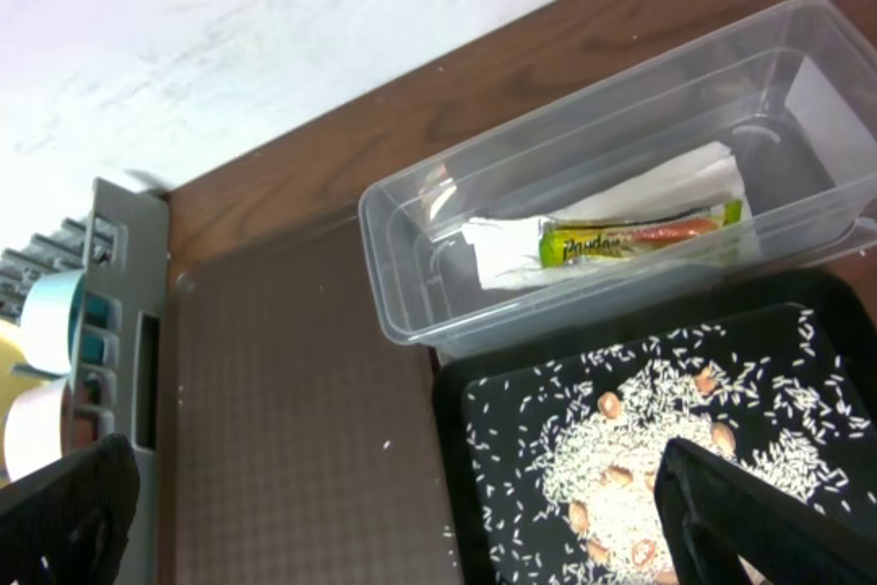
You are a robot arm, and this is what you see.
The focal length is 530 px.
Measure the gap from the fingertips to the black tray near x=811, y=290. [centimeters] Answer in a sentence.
Distance from the claw tips to the black tray near x=811, y=290 is estimated at 36.6 cm.
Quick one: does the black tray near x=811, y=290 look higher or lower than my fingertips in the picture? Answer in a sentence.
In the picture, the black tray near x=811, y=290 appears higher than the fingertips.
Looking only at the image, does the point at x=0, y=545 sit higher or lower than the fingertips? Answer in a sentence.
In the image, the point at x=0, y=545 appears lower than the fingertips.
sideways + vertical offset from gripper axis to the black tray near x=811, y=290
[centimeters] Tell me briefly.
Go 27.0 cm right and 6.8 cm down.
